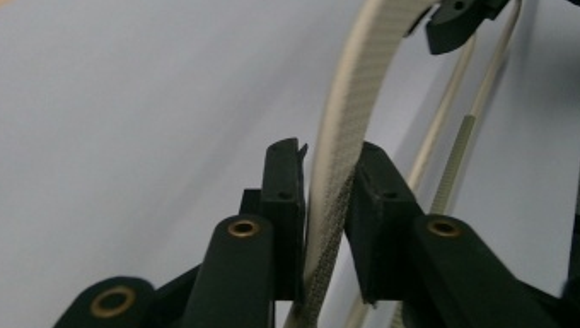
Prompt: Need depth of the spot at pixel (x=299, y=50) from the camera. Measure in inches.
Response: 11.9 in

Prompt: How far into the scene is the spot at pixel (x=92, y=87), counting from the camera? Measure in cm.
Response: 27.9 cm

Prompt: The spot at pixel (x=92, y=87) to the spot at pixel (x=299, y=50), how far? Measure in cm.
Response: 16.5 cm

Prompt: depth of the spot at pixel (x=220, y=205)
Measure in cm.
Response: 22.2 cm

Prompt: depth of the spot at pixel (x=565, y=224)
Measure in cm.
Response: 21.2 cm

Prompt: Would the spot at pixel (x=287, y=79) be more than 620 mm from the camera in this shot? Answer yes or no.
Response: No

